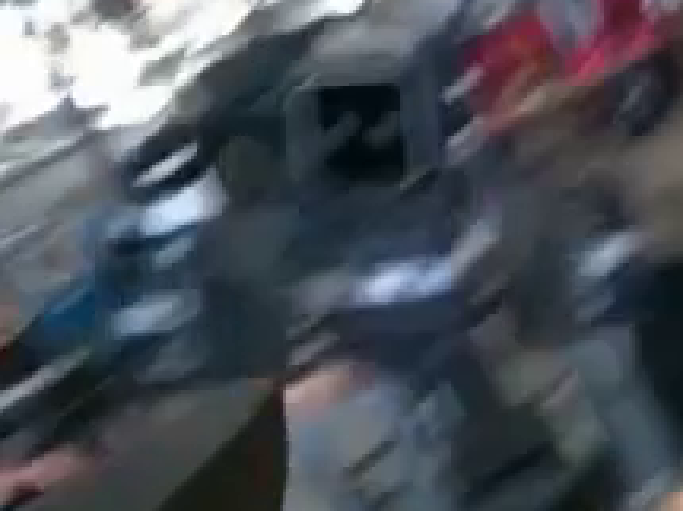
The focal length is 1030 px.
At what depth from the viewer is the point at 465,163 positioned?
40.4 cm

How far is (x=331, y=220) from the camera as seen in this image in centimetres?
39.3

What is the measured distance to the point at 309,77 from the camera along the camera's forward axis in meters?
0.415

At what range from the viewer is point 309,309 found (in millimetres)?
382

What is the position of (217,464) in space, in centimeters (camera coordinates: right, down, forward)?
(-1.0, 1.7, 8.7)

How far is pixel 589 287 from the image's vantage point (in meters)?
0.386

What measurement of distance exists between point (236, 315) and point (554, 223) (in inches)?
4.93

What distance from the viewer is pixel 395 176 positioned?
1.316 feet

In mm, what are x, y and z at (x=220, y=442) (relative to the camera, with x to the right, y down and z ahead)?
(-10, 16, 90)

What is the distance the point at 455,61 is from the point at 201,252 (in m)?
0.126

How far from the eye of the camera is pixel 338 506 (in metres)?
1.956

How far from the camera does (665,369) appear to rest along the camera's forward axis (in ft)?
8.569

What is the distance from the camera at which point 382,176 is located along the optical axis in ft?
1.315

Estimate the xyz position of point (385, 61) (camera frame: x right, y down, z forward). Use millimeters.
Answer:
(19, -77, 412)
